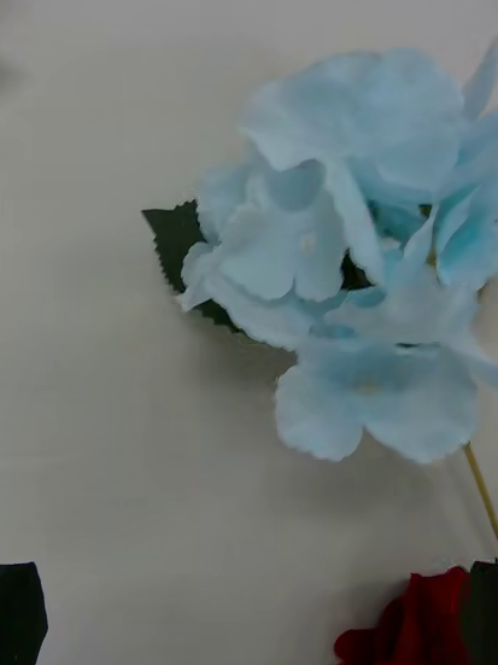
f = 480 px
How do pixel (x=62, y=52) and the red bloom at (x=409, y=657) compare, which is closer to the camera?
the red bloom at (x=409, y=657)

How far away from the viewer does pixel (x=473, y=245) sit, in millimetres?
107 millimetres

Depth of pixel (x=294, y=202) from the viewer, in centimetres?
12.5 centimetres

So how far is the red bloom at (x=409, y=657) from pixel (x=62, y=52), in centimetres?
26.7 centimetres

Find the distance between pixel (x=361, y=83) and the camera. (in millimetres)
133 millimetres

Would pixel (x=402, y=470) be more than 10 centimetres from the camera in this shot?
yes

